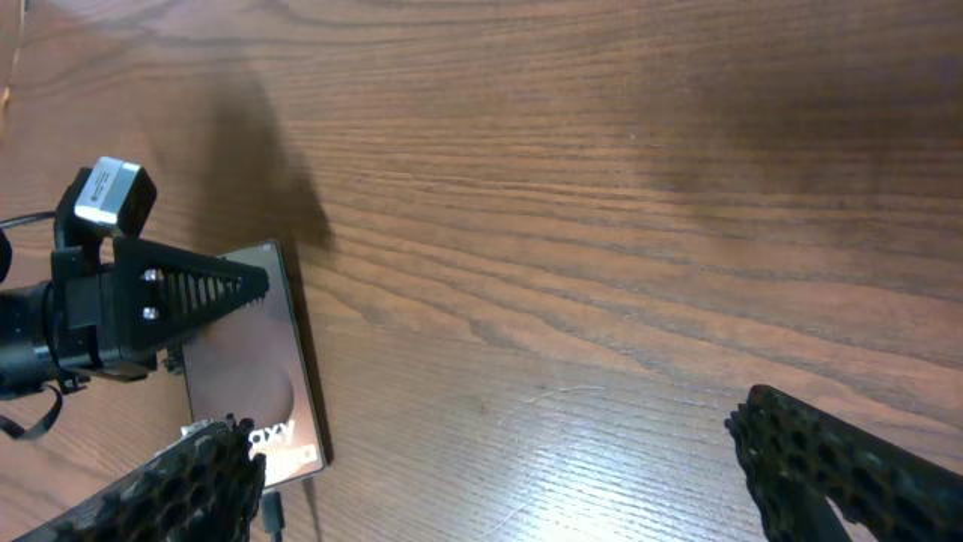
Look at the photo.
Input: Does aligning the hand with the phone involve moving right? Write 1 for yes and 0 for no.
Output: 0
Input: how far in front of the tool tip is the phone, along the approach
Roughly is fine.
Output: I'd say 8 inches.
